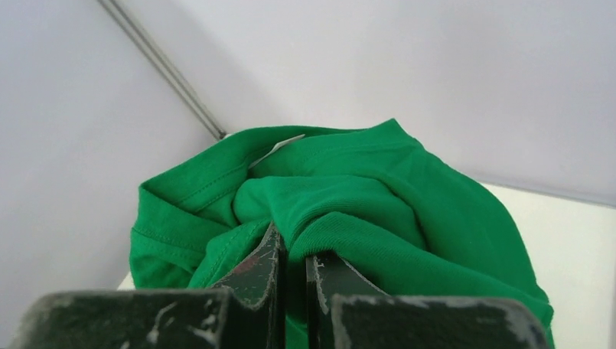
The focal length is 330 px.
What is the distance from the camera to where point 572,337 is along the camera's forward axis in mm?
450

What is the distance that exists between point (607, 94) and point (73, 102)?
0.915 m

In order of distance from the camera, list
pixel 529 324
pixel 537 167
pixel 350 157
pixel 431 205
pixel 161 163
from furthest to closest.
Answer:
pixel 161 163 → pixel 537 167 → pixel 350 157 → pixel 431 205 → pixel 529 324

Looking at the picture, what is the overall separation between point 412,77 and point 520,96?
153 mm

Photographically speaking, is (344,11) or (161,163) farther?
(161,163)

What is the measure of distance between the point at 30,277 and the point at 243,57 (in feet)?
2.133

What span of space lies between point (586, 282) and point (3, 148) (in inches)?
39.99

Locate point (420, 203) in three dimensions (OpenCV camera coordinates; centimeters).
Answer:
(4.7, 1.2, 13.8)

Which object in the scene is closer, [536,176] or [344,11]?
[344,11]

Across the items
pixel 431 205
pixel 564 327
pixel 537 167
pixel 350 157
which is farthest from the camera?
pixel 537 167

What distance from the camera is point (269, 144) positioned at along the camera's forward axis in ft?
0.602

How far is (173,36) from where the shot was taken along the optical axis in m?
0.740

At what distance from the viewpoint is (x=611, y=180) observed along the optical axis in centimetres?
49.9

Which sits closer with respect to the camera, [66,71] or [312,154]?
[312,154]

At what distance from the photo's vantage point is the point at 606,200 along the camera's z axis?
0.532m

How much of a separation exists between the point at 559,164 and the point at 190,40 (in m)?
0.741

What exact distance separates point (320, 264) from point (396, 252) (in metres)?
0.030

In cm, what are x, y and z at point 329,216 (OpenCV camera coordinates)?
(0.7, 1.4, 11.1)

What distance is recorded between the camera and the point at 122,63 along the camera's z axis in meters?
0.760

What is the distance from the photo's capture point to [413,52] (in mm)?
486

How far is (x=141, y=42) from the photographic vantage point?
2.537 ft

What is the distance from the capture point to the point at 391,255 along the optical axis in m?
0.106

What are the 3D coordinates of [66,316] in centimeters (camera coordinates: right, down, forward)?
(-2.4, 1.4, 3.2)
